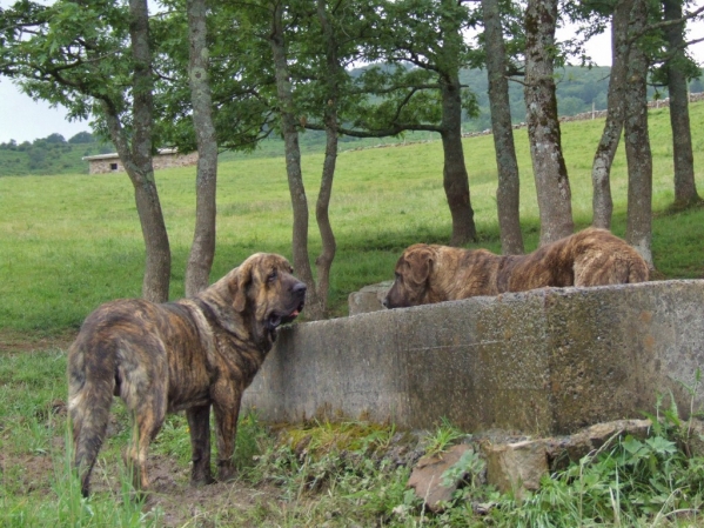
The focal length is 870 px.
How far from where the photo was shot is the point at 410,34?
17905 mm

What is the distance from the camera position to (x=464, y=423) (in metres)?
5.52

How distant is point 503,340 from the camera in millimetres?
5179

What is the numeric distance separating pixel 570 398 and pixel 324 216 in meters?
12.2

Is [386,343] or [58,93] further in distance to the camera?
[58,93]

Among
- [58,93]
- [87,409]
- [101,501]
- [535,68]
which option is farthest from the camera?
[58,93]

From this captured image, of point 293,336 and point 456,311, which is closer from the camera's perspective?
point 456,311

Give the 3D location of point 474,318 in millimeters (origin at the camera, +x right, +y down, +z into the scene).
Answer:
(767, 339, 5441)

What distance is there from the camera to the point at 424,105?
2253 centimetres

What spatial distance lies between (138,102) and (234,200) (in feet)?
90.4

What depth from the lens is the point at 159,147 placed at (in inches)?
728

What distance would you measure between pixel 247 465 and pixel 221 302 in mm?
1377

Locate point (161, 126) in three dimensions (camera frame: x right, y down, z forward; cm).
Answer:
(-399, -288, 1819)

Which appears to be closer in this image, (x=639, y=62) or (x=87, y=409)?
(x=87, y=409)

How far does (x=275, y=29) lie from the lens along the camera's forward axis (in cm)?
1639

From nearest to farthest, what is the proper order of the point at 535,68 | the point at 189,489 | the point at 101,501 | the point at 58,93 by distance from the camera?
1. the point at 101,501
2. the point at 189,489
3. the point at 535,68
4. the point at 58,93

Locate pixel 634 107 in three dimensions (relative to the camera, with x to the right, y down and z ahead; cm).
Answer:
(522, -289, 1603)

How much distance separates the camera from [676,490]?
4.32m

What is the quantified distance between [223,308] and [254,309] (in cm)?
26

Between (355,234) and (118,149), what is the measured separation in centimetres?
1297

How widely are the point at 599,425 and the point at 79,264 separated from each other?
21.3m

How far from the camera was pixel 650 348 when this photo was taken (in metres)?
5.12

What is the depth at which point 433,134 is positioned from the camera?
72558 mm
